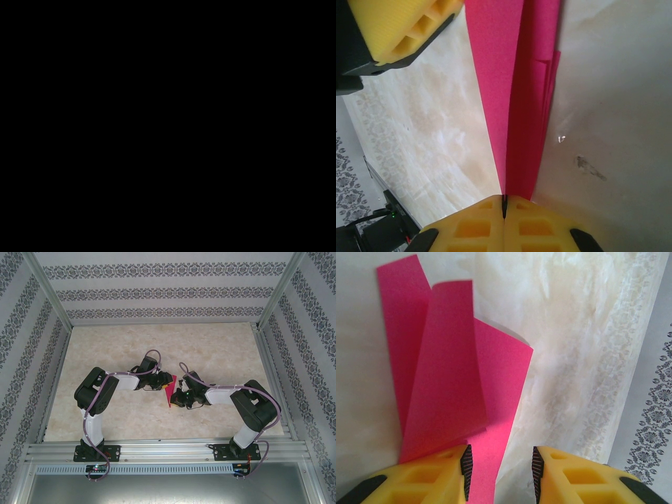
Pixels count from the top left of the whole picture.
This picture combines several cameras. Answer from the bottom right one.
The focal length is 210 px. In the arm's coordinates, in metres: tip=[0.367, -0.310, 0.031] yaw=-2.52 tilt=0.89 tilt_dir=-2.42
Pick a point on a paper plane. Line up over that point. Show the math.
Paper plane: at (451, 383)
Spot straight below the gripper: (480, 442)
Error right in the picture ≈ -0.014 m
Error up in the picture ≈ 0.036 m
Picture right, in the arm's axes = (cos(yaw), sin(yaw)) = (cos(-2.52), sin(-2.52)) = (-0.813, -0.582)
Picture up, in the arm's axes = (-sin(yaw), cos(yaw)) = (0.582, -0.813)
Move = error right * picture right + error up * picture up = -0.014 * (-0.813, -0.582) + 0.036 * (0.582, -0.813) = (0.032, -0.021) m
Goal = tip + move = (0.367, -0.310) + (0.032, -0.021) = (0.399, -0.331) m
Distance to move = sqrt(0.032^2 + (-0.021)^2) = 0.038 m
Lined up before moving (within 0.02 m)? 0.038 >= 0.02, so no
